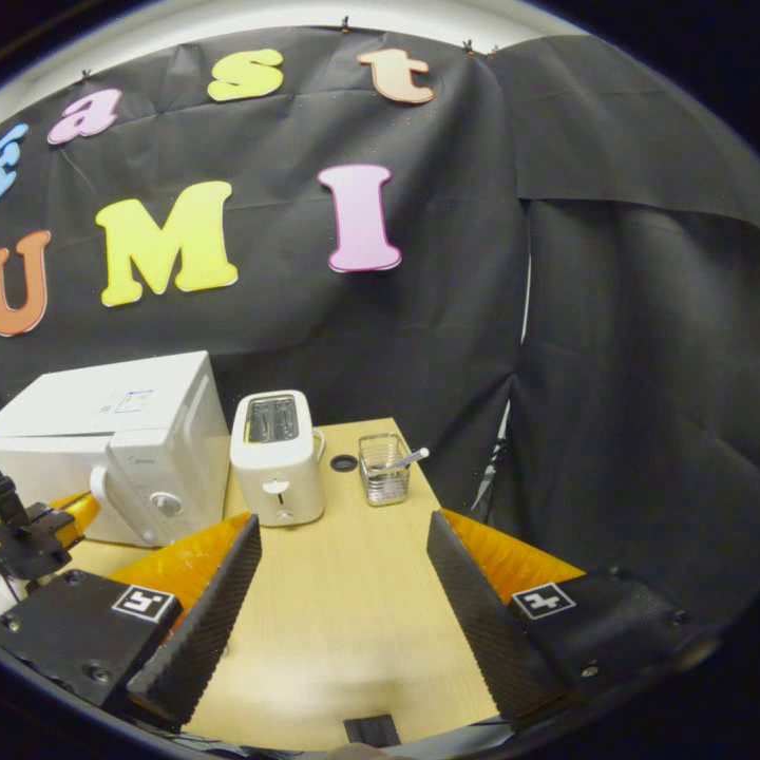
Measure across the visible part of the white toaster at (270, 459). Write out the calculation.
Actual size ≈ 12.5 cm
Edge pixels: (230, 461), (320, 457)
Apparent size = sqrt((320 - 230)^2 + (461 - 457)^2) = 90 px
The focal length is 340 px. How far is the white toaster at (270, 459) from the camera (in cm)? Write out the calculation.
Depth = focal length * actual size / apparent size = 340 * 12.5 / 90 = 47.2 cm
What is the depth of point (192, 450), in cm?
43.4
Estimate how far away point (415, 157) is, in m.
0.610
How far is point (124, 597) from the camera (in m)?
0.062
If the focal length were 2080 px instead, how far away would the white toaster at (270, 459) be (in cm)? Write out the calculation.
Depth = focal length * actual size / apparent size = 2080 * 12.5 / 90 = 288.9 cm
